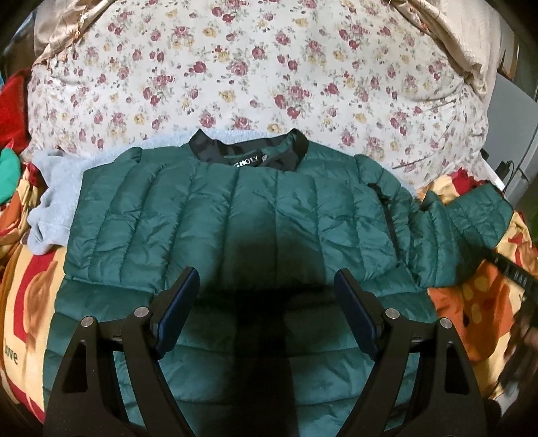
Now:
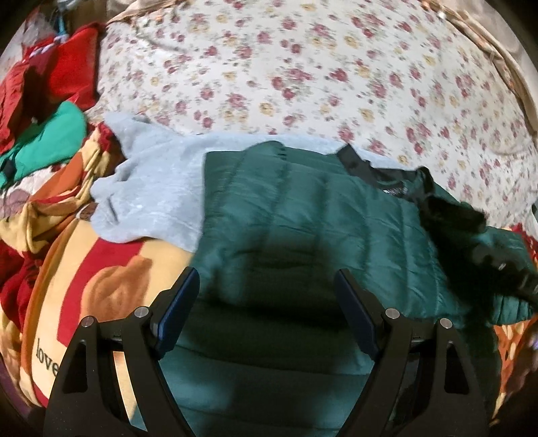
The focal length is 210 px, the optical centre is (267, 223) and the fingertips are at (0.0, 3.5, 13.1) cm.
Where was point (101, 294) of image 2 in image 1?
[33, 294]
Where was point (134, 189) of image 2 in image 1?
[53, 211]
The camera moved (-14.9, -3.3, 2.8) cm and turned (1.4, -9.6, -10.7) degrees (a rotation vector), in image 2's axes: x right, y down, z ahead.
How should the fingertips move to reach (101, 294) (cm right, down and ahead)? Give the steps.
In image 1: (33, 294)
Lens distortion: too large to triangulate
Depth by eye ≈ 16.1 cm
Right of the camera ≈ -17.6 cm
Down from the camera ≈ 7.6 cm
From the fingertips = (right, down, depth) − fingertips = (-17.6, 7.6, 16.1) − (0.0, 3.5, 13.1) = (-17.6, 4.1, 3.0) cm
Between the fingers? no
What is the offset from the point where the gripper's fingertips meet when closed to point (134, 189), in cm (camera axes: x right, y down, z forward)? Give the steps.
In image 1: (53, 211)
Lens distortion: too large to triangulate
Depth by eye ≈ 27.2 cm
Right of the camera ≈ -20.3 cm
Down from the camera ≈ -5.2 cm
From the fingertips = (right, down, depth) − fingertips = (-20.3, -5.2, 27.2) − (0.0, 3.5, 13.1) = (-20.3, -8.7, 14.1) cm
Between the fingers? no
